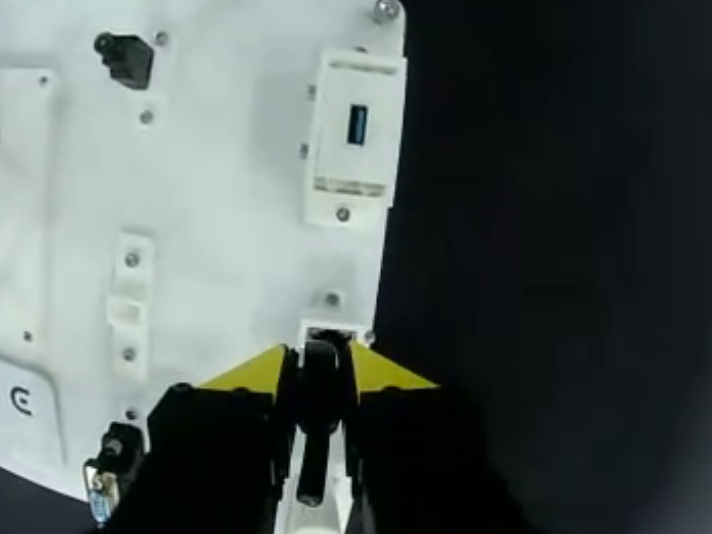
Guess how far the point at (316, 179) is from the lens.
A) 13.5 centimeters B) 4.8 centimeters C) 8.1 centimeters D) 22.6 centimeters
A

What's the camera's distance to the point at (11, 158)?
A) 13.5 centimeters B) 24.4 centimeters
A

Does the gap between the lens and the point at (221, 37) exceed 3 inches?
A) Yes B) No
A

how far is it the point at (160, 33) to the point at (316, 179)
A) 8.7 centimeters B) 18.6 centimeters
A

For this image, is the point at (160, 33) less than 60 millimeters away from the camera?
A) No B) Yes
A

